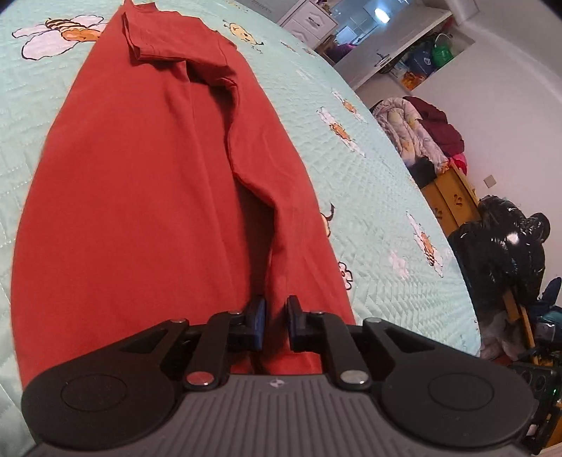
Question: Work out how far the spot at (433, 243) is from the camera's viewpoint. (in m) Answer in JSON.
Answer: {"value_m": 0.597}

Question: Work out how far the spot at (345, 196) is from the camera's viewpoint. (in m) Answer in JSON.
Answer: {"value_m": 0.336}

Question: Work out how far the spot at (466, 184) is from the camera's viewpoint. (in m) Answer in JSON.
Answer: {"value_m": 1.166}

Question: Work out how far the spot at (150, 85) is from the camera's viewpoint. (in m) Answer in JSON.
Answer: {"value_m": 0.176}

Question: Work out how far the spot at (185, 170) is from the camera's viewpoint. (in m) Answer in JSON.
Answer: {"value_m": 0.163}

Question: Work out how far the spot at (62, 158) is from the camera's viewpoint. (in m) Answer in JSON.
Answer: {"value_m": 0.104}

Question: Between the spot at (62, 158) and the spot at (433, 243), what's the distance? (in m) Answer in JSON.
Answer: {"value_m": 0.728}

